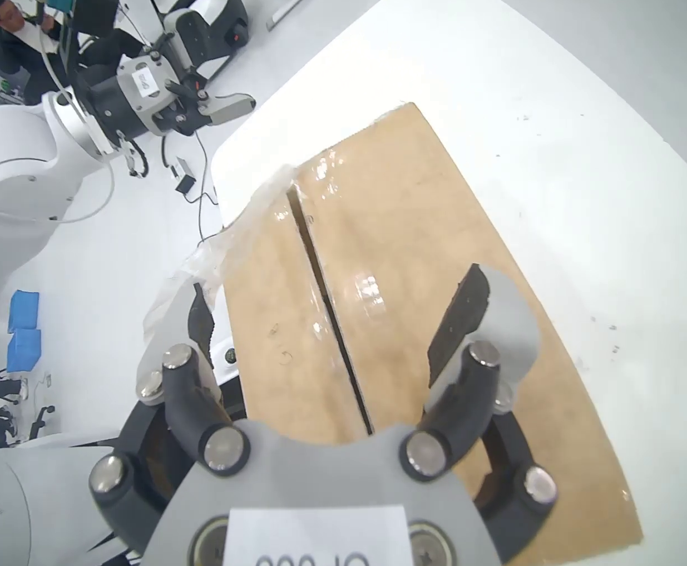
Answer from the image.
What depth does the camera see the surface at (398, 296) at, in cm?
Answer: roughly 19cm
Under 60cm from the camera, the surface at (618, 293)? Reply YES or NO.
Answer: YES
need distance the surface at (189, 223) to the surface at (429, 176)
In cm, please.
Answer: roughly 172cm
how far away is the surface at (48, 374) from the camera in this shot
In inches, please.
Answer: roughly 86in
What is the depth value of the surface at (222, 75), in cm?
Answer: roughly 163cm
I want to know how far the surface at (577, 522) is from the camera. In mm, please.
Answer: roughly 130mm
